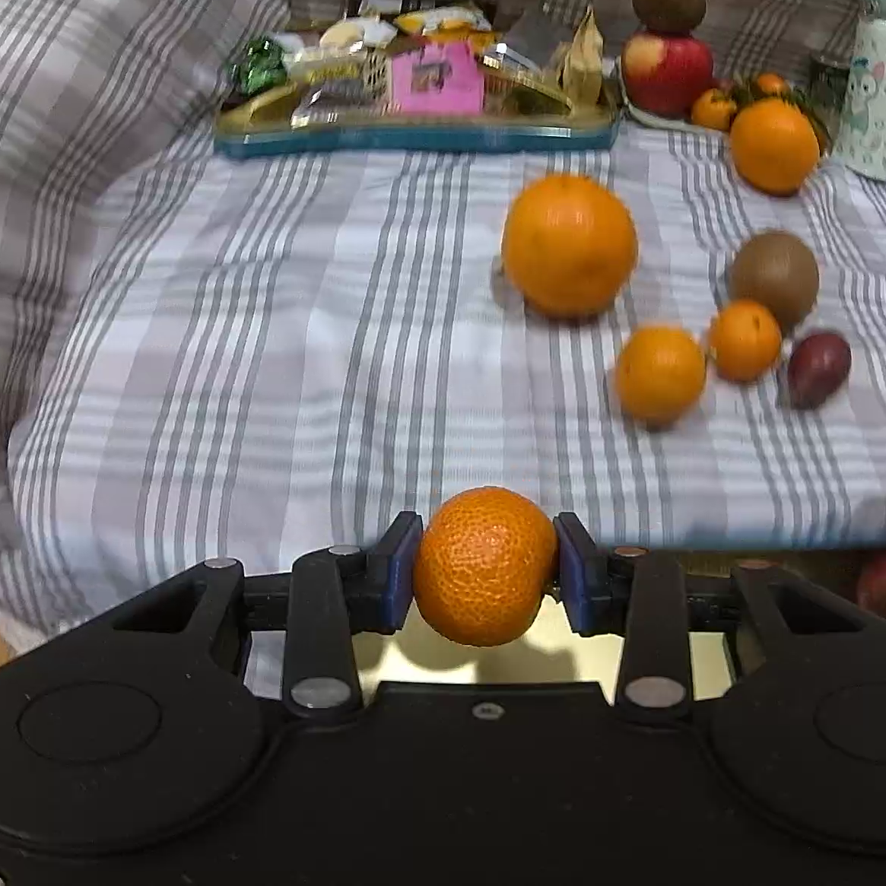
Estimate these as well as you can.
Q1. Any idea how wide the small mandarin is? In cm, please.
A1. 3.1

Q2. Need the closer of the dark plum and the fruit plate to the camera.
A2. dark plum

Q3. Tell me which of the small mandarin and the red apple sits nearer to the lens.
A3. small mandarin

Q4. How far is the plaid bedcloth @ (257,353) to the fruit plate @ (646,116)? In cm, please.
A4. 34.2

